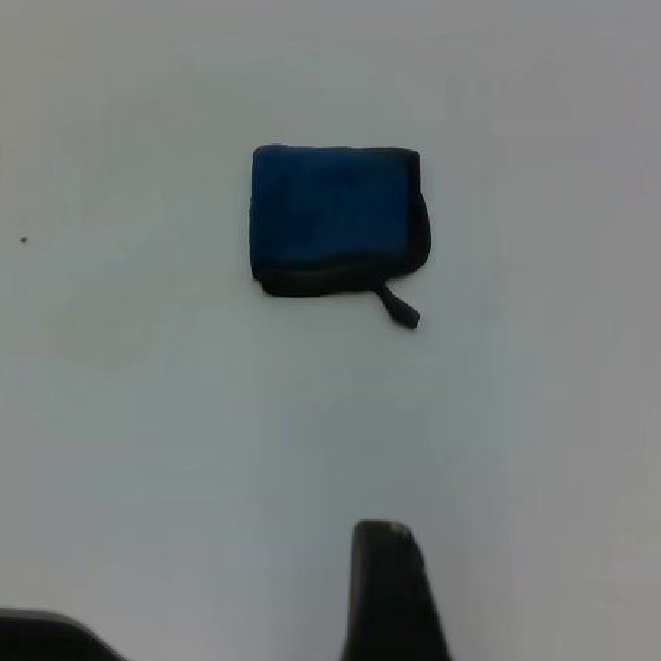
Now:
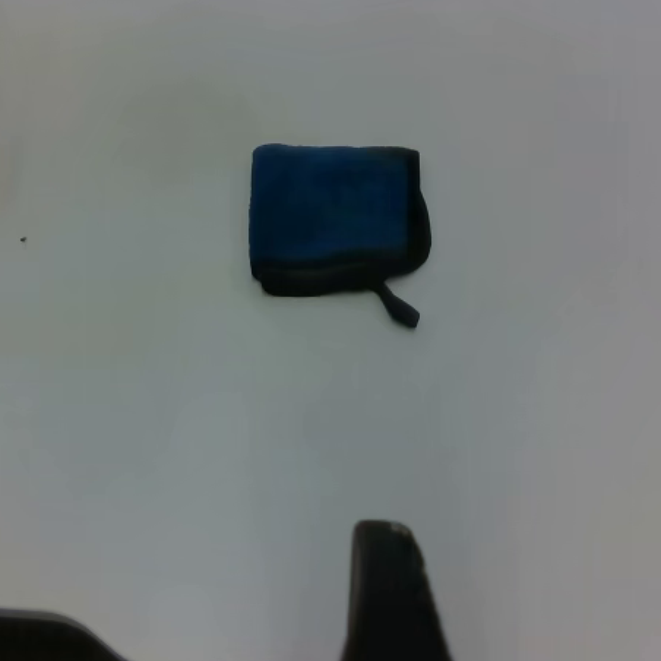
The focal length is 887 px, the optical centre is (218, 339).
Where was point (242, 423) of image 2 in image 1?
[242, 424]
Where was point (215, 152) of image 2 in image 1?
[215, 153]
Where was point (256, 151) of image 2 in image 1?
[257, 151]
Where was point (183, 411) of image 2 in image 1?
[183, 412]
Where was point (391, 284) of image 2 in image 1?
[391, 285]
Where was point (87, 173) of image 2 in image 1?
[87, 173]
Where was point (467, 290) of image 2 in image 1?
[467, 291]
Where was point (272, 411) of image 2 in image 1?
[272, 412]
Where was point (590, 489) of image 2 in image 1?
[589, 490]
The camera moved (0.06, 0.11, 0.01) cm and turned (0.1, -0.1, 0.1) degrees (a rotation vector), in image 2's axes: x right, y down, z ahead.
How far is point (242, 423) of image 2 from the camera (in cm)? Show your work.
Same point in image 1: (242, 424)
Lens distortion: small
Without the rotation = (242, 424) rotated by (-0.1, 0.1, -0.1) degrees = (244, 426)
Parallax in y = 426 - 423 = 3 px, too small to triangulate
Depth by eye ≈ 52.1 cm
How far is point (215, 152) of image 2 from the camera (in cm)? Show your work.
Same point in image 1: (215, 153)
Lens distortion: small
Without the rotation = (215, 153) rotated by (-0.1, 0.1, -0.1) degrees = (216, 155)
Parallax in y = 155 - 152 = 3 px, too small to triangulate
Depth by eye ≈ 63.1 cm
